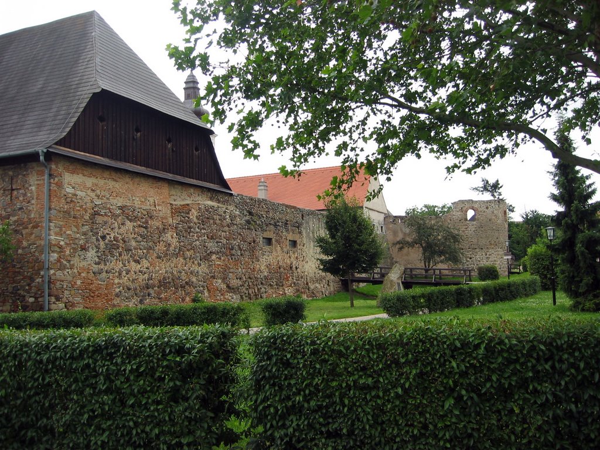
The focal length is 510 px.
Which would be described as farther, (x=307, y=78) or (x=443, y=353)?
(x=307, y=78)

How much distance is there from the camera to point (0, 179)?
12.8 meters

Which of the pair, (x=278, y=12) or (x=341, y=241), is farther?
(x=341, y=241)

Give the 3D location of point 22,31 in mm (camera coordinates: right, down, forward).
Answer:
(-9379, -6527, 17391)

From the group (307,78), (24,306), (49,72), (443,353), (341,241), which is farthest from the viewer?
(341,241)

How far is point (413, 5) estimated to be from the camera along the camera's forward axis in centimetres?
529

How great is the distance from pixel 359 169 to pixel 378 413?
14.8 ft

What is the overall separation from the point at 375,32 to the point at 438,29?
0.91 m

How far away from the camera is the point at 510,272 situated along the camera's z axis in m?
37.8

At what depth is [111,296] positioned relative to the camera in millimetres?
13891

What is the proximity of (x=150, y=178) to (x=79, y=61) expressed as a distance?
3815mm

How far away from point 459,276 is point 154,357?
86.2ft

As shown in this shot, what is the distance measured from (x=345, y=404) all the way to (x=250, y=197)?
1716 cm

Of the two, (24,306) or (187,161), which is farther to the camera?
(187,161)

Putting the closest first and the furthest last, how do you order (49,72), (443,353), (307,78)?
(443,353) < (307,78) < (49,72)

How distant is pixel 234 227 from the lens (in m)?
19.8

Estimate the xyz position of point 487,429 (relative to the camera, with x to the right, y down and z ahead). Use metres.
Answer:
(1.39, 1.51, 3.81)

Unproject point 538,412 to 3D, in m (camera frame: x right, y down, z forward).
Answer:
(1.72, 1.36, 3.71)

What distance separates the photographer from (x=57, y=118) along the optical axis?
13.2m

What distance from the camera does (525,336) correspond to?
3842mm

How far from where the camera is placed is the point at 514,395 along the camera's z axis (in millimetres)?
3764

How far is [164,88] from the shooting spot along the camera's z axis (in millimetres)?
17531

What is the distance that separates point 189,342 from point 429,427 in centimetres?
208
